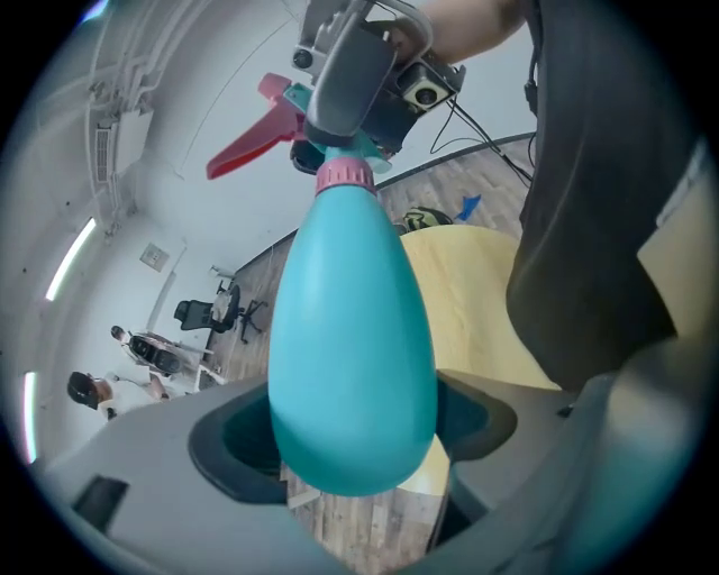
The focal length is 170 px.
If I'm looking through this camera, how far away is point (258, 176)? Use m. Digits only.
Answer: 2.0
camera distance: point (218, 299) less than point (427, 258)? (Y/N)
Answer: N
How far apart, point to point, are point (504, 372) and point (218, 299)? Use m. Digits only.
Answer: 3.0
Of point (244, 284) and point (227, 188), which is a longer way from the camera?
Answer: point (244, 284)
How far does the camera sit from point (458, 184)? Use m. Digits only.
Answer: 1.5
